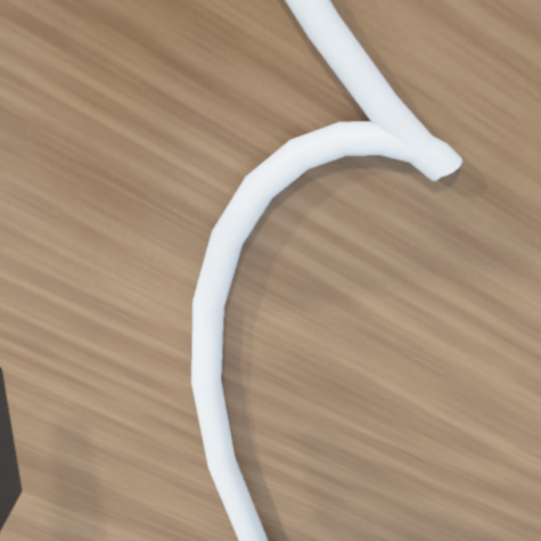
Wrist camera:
Determine the vertical component, in the gripper camera image, of the surface at x=24, y=105's offset from the gripper's pointing line. [inches] Number only. Use signs: + is up.

1.7

Tell me whether the jaws would still fall short of the surface at x=183, y=355 once pushed 1 in along their axis. (yes/no)

Yes.

Sighting down the gripper, is the surface at x=183, y=355 within 2 in of that line? (yes/no)

Yes.

